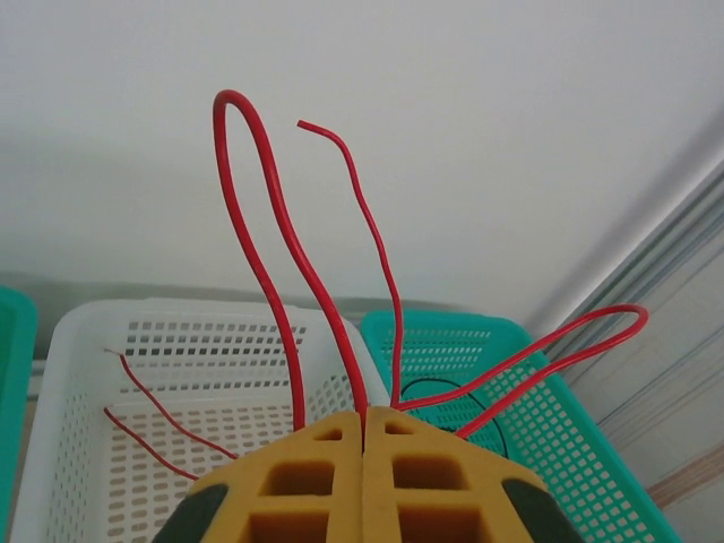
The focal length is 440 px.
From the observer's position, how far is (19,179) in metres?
0.35

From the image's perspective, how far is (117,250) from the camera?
42.1 centimetres

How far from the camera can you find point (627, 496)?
456mm

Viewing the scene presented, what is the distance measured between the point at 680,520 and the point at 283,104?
2.469 feet

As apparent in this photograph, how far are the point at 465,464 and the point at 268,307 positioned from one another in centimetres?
37.9

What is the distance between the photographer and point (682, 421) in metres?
0.62

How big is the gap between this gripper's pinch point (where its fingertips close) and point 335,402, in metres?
0.36

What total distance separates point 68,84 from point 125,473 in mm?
304

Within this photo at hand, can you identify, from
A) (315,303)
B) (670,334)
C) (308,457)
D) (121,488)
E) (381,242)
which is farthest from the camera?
(670,334)

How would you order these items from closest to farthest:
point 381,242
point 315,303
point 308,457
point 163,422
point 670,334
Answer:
point 308,457, point 163,422, point 381,242, point 315,303, point 670,334

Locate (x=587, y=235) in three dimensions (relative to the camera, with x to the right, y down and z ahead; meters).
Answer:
(0.354, -0.050, 0.674)

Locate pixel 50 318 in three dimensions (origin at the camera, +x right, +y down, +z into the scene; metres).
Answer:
(-0.313, 0.051, 0.445)

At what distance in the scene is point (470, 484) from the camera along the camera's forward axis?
0.06 meters

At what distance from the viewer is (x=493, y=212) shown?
556 mm

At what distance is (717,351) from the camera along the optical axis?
592 mm

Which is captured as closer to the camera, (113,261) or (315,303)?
(113,261)

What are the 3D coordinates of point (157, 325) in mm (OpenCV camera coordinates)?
(-173, 49, 380)

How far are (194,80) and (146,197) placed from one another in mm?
115

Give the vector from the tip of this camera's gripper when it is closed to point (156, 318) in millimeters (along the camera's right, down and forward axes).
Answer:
(-173, 9, 283)

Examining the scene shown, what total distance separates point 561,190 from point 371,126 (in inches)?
11.85

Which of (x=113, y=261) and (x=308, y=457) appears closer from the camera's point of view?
(x=308, y=457)

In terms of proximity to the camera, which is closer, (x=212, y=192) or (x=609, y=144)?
(x=212, y=192)

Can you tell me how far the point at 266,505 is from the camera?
59 mm

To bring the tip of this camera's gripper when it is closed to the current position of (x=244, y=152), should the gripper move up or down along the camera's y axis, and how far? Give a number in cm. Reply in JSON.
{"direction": "up", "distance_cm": 13.8}

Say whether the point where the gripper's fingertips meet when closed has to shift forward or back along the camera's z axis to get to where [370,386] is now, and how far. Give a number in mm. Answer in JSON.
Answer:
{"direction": "forward", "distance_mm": 321}

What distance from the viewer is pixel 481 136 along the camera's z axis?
18.22 inches

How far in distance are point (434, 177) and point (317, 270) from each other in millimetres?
173
